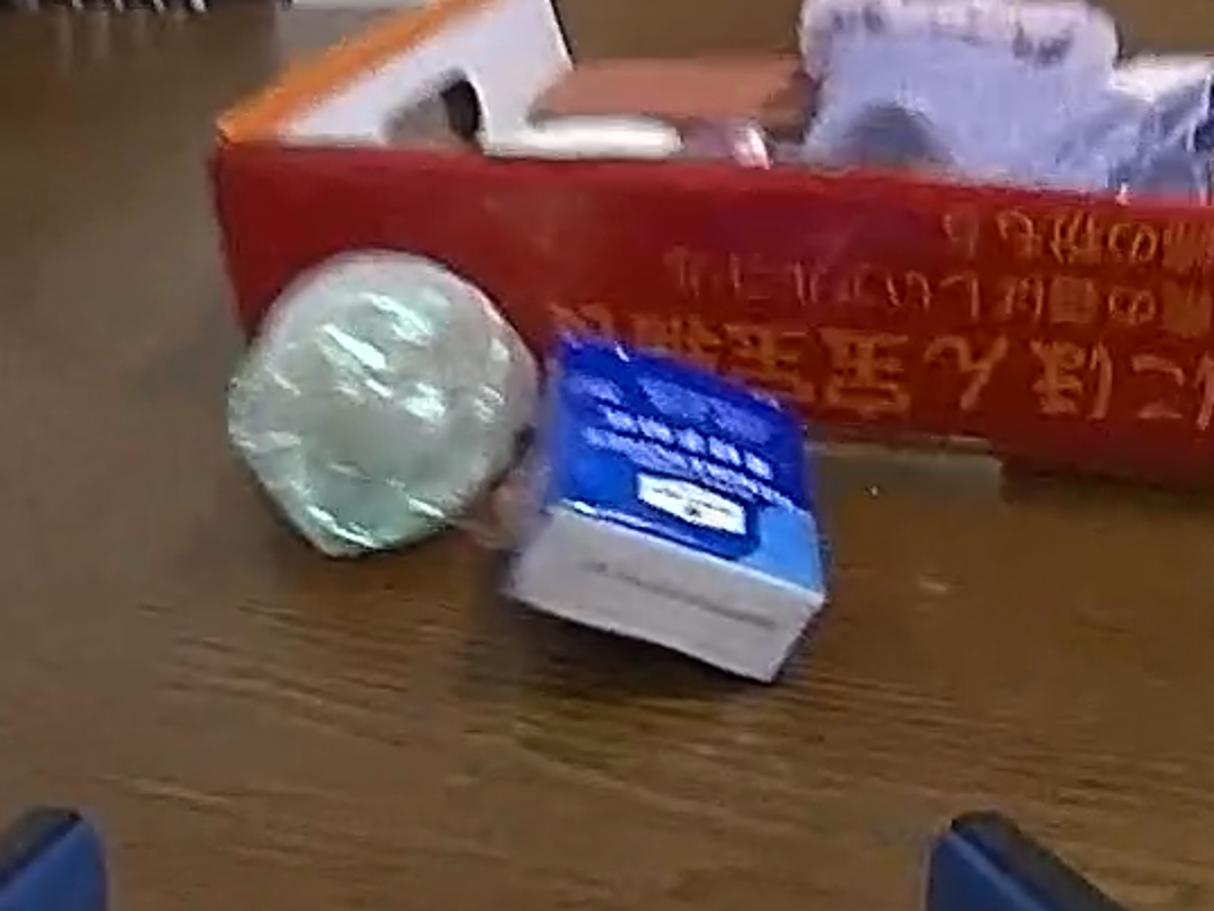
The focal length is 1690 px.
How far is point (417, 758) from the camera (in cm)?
29.7
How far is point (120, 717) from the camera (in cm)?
31.5
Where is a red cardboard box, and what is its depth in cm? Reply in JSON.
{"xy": [973, 353], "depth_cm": 35.2}
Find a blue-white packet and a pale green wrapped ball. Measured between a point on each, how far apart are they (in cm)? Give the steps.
Blue-white packet: pixel (679, 523), depth ≈ 29.4 cm
Pale green wrapped ball: pixel (385, 398), depth ≈ 33.9 cm
Offset in the image plane ≈ 6.0 cm
Depth offset = 33.9 − 29.4 = 4.5 cm
Distance = √(offset in the image plane² + depth offset²) = √(6.0² + 4.5²) = 7.5 cm
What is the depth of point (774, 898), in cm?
25.6
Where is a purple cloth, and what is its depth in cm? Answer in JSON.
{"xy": [973, 93], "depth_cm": 44.5}
